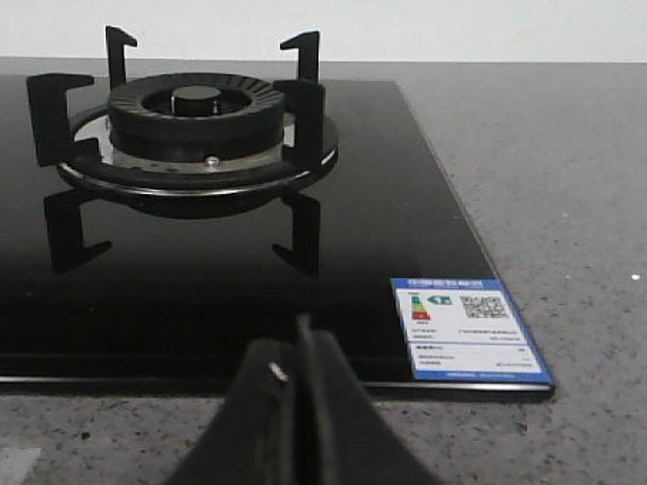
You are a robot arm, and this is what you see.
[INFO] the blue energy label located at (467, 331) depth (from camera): 0.270 meters.
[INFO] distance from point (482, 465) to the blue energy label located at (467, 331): 0.061 meters.
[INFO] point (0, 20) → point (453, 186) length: 0.505 meters.
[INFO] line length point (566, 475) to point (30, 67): 0.603 meters.
